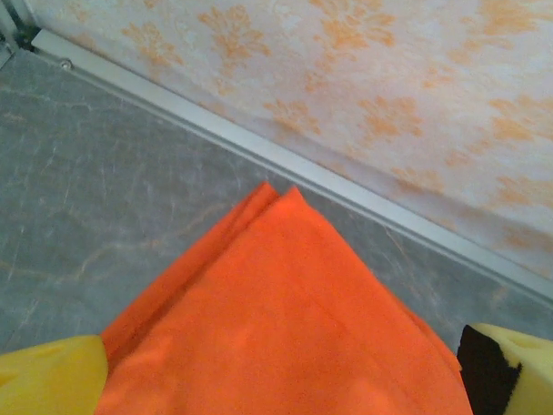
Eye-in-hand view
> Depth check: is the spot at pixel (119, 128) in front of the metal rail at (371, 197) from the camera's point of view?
yes
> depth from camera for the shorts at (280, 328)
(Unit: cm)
It's about 31.5 centimeters away.
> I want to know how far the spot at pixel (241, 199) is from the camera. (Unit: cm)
Roughly 34.6 centimeters.
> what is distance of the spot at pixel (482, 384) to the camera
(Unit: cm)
Roughly 8.4 centimeters.
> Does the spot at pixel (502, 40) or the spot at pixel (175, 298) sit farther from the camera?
I'd go with the spot at pixel (175, 298).
